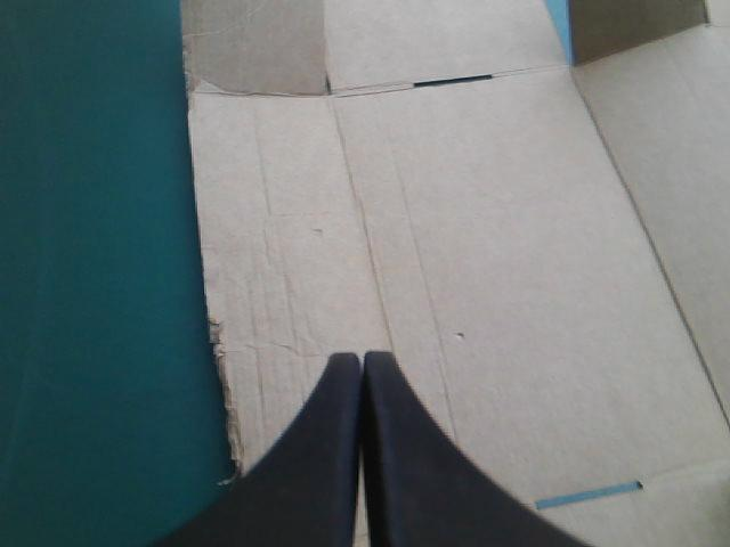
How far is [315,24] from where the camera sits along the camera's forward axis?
1.366 ft

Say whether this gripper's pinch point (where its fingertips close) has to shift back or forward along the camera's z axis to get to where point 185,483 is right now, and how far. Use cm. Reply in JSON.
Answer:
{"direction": "forward", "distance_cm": 16.9}

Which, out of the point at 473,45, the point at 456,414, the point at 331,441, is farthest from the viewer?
the point at 473,45

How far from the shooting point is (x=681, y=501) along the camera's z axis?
30.3cm

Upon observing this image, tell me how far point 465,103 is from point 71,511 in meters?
0.338

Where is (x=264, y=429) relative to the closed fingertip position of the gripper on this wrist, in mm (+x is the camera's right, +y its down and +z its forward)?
(-53, 67, 182)

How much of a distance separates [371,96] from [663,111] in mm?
205

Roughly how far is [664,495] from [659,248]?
14.6 centimetres

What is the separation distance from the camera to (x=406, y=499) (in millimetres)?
67

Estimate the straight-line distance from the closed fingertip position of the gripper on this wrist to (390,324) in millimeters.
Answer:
211

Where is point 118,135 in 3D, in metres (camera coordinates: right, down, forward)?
(-0.156, -0.072, 0.367)

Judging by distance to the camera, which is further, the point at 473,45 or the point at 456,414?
the point at 473,45

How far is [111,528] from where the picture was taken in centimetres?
27.9

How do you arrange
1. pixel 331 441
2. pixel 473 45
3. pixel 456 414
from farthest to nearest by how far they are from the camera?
pixel 473 45, pixel 456 414, pixel 331 441

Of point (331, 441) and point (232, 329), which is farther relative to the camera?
point (232, 329)

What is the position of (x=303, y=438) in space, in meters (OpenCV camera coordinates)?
(-0.008, 0.028, 0.083)

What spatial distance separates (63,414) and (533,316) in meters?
0.266

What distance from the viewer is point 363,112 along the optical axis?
0.389m

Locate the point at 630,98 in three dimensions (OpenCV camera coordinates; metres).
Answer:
(0.191, -0.104, 0.404)

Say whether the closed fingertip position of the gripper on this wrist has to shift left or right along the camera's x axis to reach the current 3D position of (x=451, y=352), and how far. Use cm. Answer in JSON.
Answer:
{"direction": "right", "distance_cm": 5.1}

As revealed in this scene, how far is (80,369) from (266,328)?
0.330 ft

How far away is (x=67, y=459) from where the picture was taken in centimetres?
29.0

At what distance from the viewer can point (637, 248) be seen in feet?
1.184

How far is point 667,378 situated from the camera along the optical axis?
0.329 meters

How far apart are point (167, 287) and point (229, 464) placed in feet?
0.346

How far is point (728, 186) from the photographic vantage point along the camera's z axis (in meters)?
0.381
